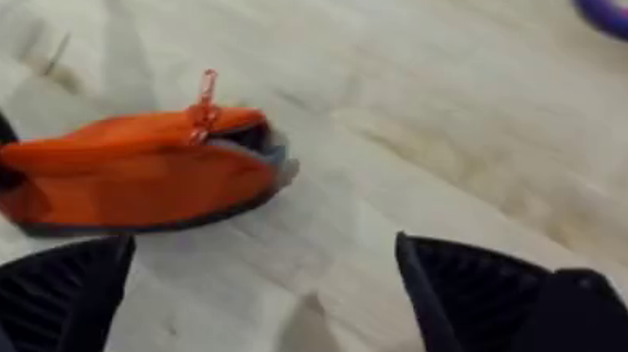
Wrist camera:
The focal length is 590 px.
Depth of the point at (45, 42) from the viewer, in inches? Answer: ~20.8 inches
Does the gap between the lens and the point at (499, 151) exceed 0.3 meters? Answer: yes
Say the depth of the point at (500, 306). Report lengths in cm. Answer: ~14.3 centimeters
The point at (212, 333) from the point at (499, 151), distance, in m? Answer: ~0.260 meters
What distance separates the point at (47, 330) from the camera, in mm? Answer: ~129 millimeters
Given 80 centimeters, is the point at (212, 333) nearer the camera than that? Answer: yes
